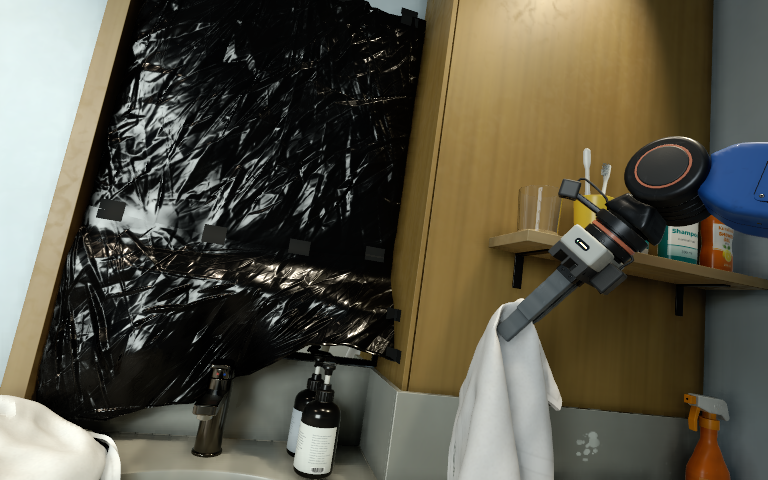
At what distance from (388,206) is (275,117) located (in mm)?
315

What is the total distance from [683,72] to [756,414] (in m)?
0.77

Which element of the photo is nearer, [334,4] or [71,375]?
[71,375]

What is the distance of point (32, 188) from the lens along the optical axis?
764 millimetres

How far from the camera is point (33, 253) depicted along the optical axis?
75.3 centimetres

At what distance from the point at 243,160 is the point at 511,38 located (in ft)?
2.06

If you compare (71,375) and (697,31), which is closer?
(71,375)

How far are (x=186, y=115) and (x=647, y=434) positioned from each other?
1147 millimetres

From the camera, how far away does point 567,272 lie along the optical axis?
0.52 meters

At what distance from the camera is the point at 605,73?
0.92 metres

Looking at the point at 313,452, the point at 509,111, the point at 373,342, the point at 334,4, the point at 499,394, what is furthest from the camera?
the point at 334,4

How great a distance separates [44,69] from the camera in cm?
79.0

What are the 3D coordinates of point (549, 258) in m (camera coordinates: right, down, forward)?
(0.334, 0.037, 0.815)

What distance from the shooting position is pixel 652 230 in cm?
47.8

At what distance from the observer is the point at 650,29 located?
970 mm

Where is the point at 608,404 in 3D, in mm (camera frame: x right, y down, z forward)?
(460, 337, 827)

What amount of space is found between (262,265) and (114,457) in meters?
0.39

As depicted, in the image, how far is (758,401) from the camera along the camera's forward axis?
2.601 ft

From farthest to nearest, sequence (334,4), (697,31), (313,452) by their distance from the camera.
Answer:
1. (697,31)
2. (334,4)
3. (313,452)

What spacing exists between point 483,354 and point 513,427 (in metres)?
0.10

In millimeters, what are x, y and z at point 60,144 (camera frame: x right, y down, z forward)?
(-628, -185, 783)

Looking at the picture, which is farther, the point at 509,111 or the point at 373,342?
the point at 509,111

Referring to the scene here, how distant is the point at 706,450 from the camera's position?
0.79 m
